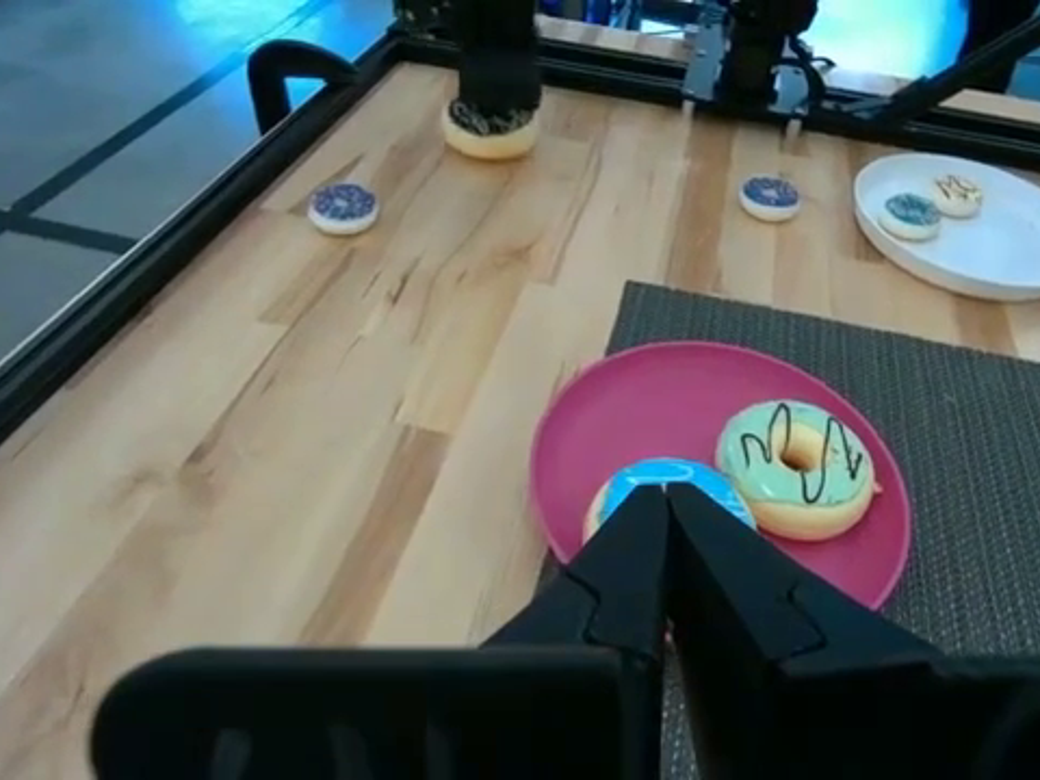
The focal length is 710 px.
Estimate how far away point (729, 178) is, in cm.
63.2
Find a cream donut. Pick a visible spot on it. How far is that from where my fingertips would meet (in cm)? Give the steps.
Where the fingertips would meet: pixel (669, 520), depth ~ 11.0 cm
Cream donut: pixel (796, 462), depth ~ 37.6 cm
Forward = object depth - fingertip depth = 37.6 - 11.0 = 26.6 cm
Right of the fingertips ~ 9.2 cm
Down from the fingertips ~ 1.6 cm
Distance = sqrt(forward**2 + right**2 + down**2) = sqrt(26.6**2 + 9.2**2 + 1.6**2) = 28.2 cm
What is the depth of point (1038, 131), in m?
0.73
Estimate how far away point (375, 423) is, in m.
0.40
